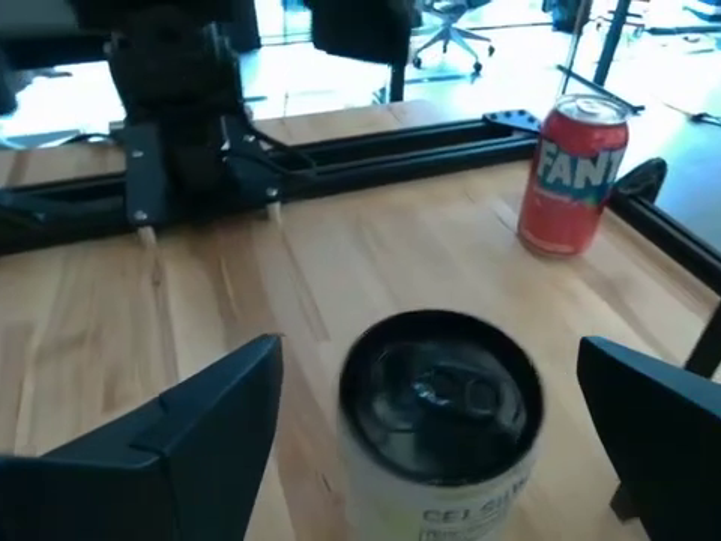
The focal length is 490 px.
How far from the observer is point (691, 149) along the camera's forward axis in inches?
94.37

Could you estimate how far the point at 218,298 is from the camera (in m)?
0.372

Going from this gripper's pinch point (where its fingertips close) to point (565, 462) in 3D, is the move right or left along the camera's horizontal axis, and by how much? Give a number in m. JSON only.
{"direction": "right", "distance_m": 0.100}

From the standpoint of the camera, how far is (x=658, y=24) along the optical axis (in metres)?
3.776

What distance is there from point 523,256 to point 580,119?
12.3cm

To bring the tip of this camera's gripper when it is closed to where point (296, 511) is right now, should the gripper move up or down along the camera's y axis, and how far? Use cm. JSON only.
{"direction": "down", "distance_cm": 10.6}

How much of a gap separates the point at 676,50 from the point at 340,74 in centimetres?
269.8

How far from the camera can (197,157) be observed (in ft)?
1.353

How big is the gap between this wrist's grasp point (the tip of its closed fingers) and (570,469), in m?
0.212

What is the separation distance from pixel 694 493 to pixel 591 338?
3.6cm

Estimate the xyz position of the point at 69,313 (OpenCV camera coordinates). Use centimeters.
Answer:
(-20.6, 3.1, 36.0)

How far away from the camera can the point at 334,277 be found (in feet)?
1.279

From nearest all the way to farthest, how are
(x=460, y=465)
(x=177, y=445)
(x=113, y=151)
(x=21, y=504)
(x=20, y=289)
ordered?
1. (x=21, y=504)
2. (x=177, y=445)
3. (x=460, y=465)
4. (x=20, y=289)
5. (x=113, y=151)

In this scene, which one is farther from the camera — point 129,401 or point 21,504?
point 129,401

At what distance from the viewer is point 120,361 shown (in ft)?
1.075

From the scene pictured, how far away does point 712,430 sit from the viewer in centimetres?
6.4

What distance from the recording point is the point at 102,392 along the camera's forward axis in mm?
310

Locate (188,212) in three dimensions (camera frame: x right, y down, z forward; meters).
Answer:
(-0.143, -0.048, 0.419)

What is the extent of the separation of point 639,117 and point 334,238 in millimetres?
2900

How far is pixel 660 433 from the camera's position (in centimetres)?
7.5

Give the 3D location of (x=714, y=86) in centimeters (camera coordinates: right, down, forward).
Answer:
(235.5, -122.7, 305.3)

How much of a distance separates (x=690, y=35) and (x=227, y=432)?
506.4 cm

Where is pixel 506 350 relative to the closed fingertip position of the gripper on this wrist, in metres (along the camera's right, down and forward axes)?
(0.022, 0.003, 0.025)

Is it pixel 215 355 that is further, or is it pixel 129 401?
pixel 215 355

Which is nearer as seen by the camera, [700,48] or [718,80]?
[718,80]

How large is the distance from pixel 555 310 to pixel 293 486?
8.90 inches

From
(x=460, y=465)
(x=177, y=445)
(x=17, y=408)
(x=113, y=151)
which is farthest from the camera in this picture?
(x=113, y=151)
